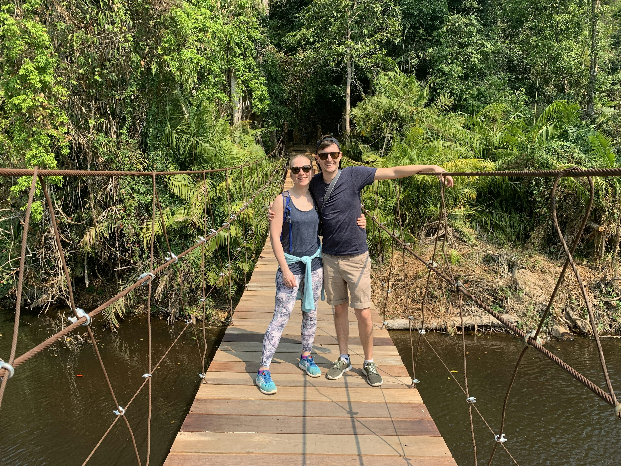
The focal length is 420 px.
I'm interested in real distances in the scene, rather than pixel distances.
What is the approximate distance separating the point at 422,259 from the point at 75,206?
6.05 meters

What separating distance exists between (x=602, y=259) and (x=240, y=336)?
20.9 feet

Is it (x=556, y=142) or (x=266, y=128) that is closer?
(x=556, y=142)

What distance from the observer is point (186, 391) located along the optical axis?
16.0 ft

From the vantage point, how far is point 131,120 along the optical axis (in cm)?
660

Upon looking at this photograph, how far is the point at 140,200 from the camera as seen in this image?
21.7ft

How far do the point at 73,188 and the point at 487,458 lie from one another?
21.6 ft

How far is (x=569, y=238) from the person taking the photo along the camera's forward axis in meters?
7.03

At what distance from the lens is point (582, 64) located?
1081cm

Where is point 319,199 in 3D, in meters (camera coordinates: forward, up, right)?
(2.33, 0.19, 0.05)

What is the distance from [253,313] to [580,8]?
12.0 metres

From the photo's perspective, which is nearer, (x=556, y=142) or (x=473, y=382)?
(x=473, y=382)

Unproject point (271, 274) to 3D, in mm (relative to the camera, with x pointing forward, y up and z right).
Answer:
(5070, -499, -473)

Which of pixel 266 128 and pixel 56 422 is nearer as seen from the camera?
pixel 56 422

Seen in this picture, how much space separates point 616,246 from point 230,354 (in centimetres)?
668

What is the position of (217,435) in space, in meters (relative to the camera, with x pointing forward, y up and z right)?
(2.06, -1.00, -0.46)

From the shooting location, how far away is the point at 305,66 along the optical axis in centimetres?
1373

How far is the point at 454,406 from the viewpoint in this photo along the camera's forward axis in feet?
15.0

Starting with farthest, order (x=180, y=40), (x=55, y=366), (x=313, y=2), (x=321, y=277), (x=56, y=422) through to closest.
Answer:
(x=313, y=2)
(x=180, y=40)
(x=55, y=366)
(x=56, y=422)
(x=321, y=277)

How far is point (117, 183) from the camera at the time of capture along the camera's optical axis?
640cm

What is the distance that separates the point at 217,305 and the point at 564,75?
35.3 ft

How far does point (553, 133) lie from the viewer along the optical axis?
7.79m

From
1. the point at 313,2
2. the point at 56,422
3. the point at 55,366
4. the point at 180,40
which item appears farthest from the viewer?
the point at 313,2
